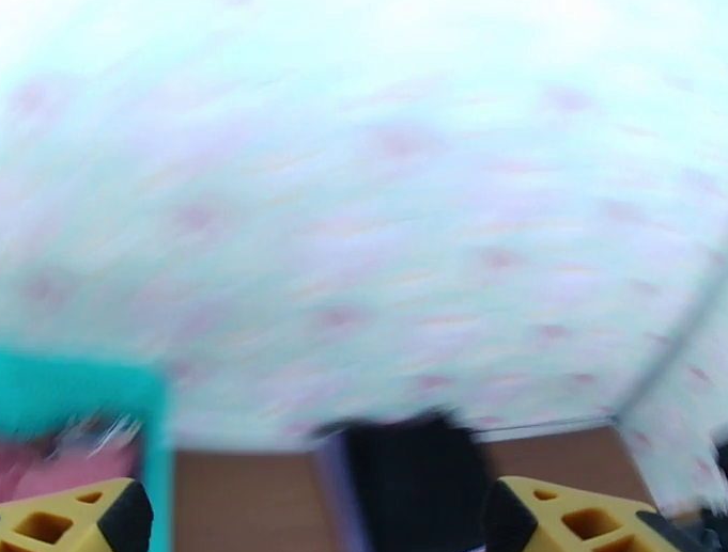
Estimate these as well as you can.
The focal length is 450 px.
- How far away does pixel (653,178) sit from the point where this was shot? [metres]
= 0.482
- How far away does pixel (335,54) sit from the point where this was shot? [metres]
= 0.322
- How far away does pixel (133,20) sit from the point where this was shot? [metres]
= 0.260
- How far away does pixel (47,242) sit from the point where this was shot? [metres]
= 0.345
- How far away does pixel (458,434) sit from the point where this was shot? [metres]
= 0.577
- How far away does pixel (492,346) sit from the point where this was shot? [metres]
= 0.587
